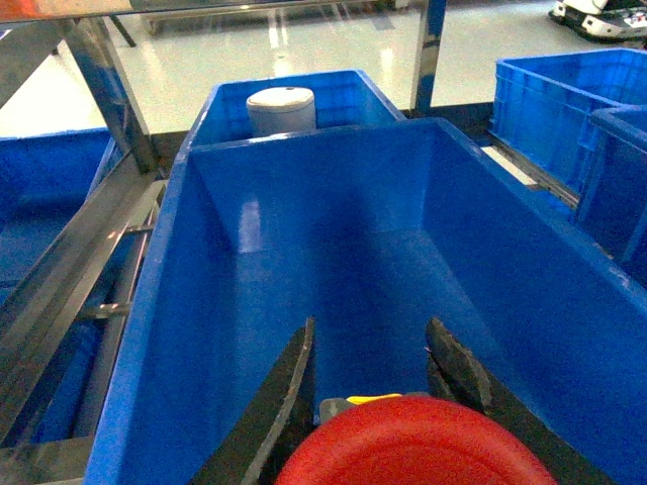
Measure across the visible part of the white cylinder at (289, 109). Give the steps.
Real span ≈ 13.8 cm
Edge pixels: (249, 114), (315, 106)
Span in the image = sqrt((315 - 249)^2 + (114 - 106)^2) = 66 px
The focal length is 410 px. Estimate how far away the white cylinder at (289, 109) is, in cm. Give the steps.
Distance = focal length * real span / span in the image = 410 * 13.8 / 66 = 85.7 cm
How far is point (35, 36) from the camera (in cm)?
63.6
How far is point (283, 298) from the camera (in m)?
0.541
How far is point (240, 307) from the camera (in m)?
0.531
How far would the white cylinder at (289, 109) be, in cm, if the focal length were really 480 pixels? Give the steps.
Distance = focal length * real span / span in the image = 480 * 13.8 / 66 = 100.4 cm
